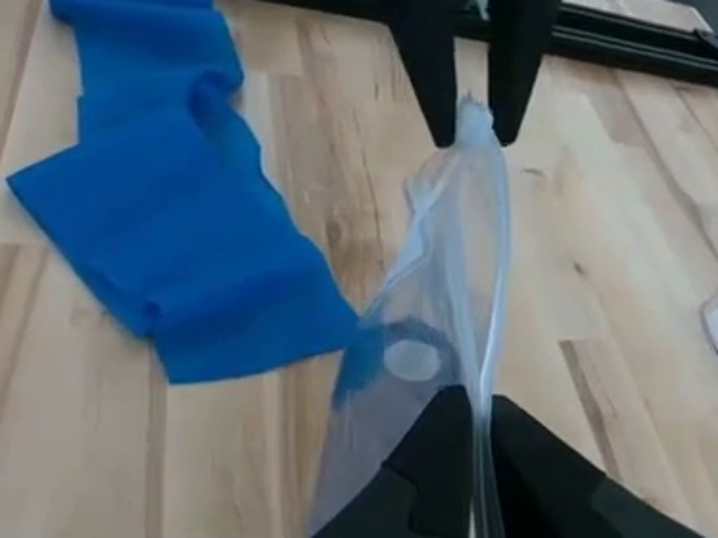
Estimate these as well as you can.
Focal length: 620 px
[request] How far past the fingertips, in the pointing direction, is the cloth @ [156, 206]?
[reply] About 0.23 m
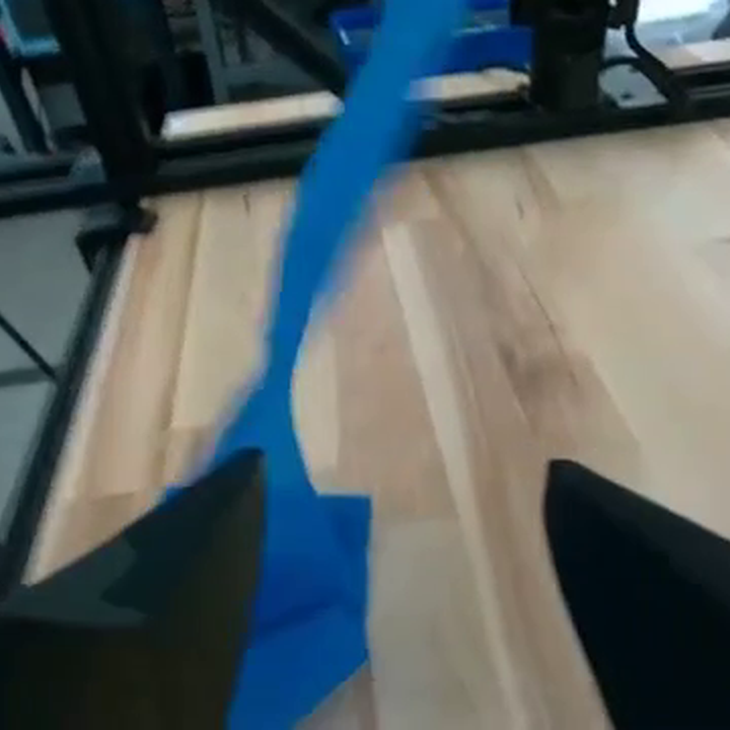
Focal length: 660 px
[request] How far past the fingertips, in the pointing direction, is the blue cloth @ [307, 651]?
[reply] About 0.08 m
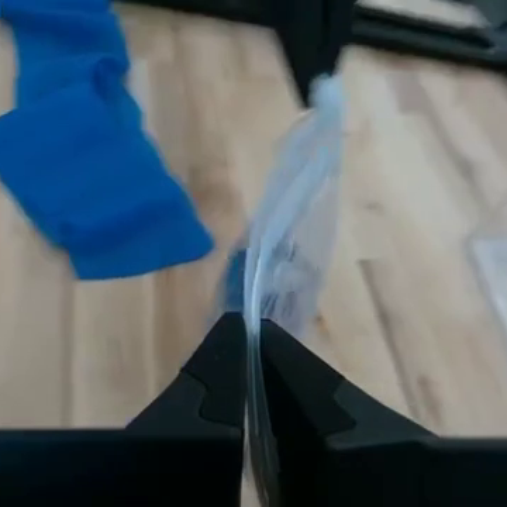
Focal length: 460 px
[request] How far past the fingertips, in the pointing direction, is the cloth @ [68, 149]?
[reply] About 0.25 m
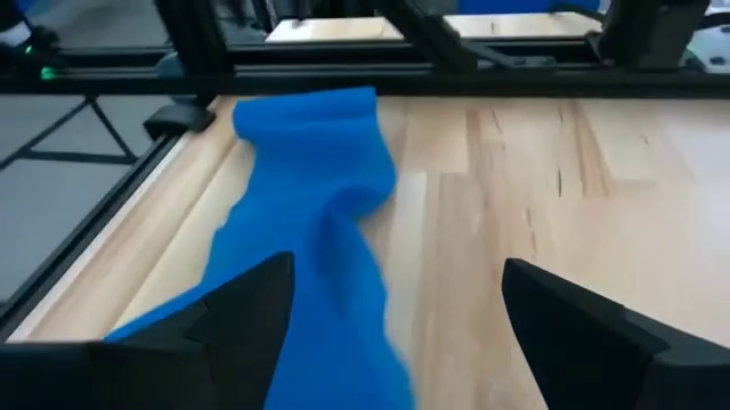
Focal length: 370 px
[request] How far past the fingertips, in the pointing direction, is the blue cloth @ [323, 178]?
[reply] About 0.12 m
